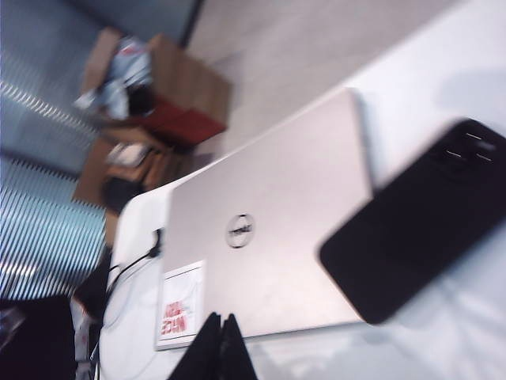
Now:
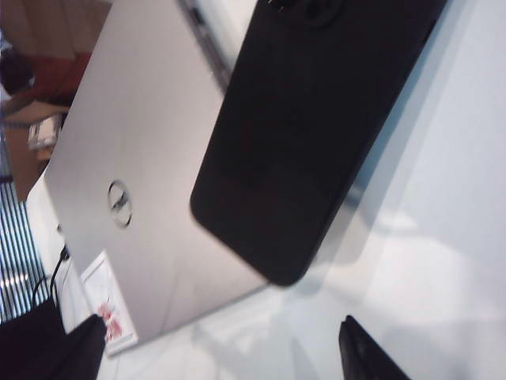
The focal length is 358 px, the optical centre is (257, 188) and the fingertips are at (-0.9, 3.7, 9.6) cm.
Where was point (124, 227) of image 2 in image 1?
[235, 248]
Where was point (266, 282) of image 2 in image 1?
[358, 317]
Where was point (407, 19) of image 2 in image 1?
out of view
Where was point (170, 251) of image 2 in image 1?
[271, 277]
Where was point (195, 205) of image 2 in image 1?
[324, 249]
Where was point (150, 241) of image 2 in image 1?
[256, 265]
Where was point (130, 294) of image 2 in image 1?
[212, 300]
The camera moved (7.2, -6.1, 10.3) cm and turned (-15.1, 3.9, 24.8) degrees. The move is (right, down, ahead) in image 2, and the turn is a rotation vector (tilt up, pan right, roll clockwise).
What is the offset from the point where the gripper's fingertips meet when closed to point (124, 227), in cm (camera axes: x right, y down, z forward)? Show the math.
Match in image 1: (235, 248)
Lens distortion: small
With the camera's turn undone = (235, 248) rotated by (15.1, -3.9, -24.8) degrees = (218, 165)
Parallax in x = 218 − 124 = 94 px
Pixels from centre = 218 − 257 = -39 px
Depth = (focal length × move right − pixels from centre × move ahead) ÷ parallax = (358 × 7.2 − (-39) × 10.3) ÷ 94 = (2577.6 − (-401.7)) ÷ 94 = 2979.3 ÷ 94 = 31.7 cm
Right of the camera = (x − centre x) × depth ÷ focal length = (124 − 257) × 31.7 ÷ 358 = -11.8 cm
Down from the camera = (y − centre y) × depth ÷ focal length = (227 − 188) × 31.7 ÷ 358 = 3.5 cm
Offset = (right, down, depth) − fingertips = (-11.8, 3.5, 31.7) − (-0.9, 3.7, 9.6) = (-10.9, -0.2, 22.1) cm
Would the fingertips close on that exact spot? no
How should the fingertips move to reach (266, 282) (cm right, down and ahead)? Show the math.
Match in image 1: (358, 317)
Lens distortion: small
With the camera's turn undone = (358, 317) rotated by (15.1, -3.9, -24.8) degrees = (352, 174)
Parallax in y = 174 − 282 = -108 px
Pixels from centre = 174 − 188 = -14 px
Depth = (focal length × move down − pixels from centre × move ahead) ÷ parallax = (358 × (-6.1) − (-14) × 10.3) ÷ (-108) = (-2183.8 − (-144.2)) ÷ (-108) = -2039.6 ÷ (-108) = 18.9 cm
Right of the camera = (x − centre x) × depth ÷ focal length = (266 − 257) × 18.9 ÷ 358 = 0.5 cm
Down from the camera = (y − centre y) × depth ÷ focal length = (282 − 188) × 18.9 ÷ 358 = 5.0 cm
Offset = (right, down, depth) − fingertips = (0.5, 5.0, 18.9) − (-0.9, 3.7, 9.6) = (1.4, 1.3, 9.3) cm
Would the fingertips close on that exact spot? no
